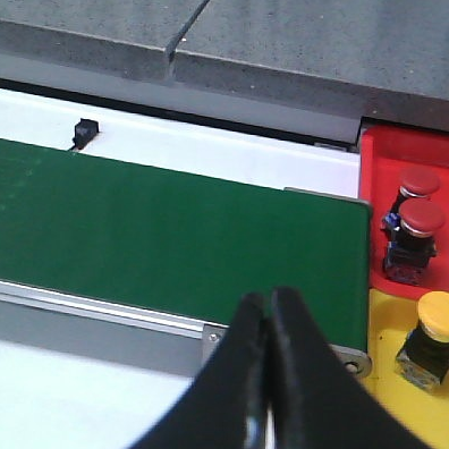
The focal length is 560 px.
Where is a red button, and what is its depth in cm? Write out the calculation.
Pixel: (421, 180)
Edge pixels: (399, 177), (440, 183)
Size in the image = √((440 - 399)² + (183 - 177)²) = 41 px
Real size ≈ 3.7 cm
Depth = focal length · real size / size in the image = 560 · 3.7 / 41 = 50.5 cm
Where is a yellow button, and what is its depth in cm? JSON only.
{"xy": [443, 313], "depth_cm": 39.2}
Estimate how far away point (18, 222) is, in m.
0.424
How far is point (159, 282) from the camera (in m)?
0.395
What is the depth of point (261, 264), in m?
0.419
